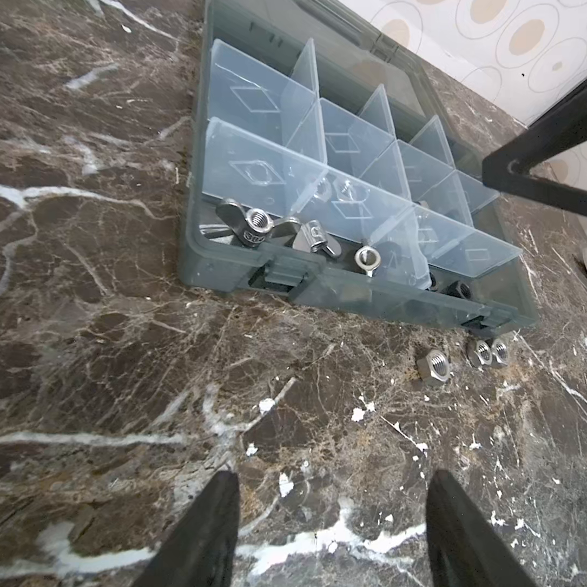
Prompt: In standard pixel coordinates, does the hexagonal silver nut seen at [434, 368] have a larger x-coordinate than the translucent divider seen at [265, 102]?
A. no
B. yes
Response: B

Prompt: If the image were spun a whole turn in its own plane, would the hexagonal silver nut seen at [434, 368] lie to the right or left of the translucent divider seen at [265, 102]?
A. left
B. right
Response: B

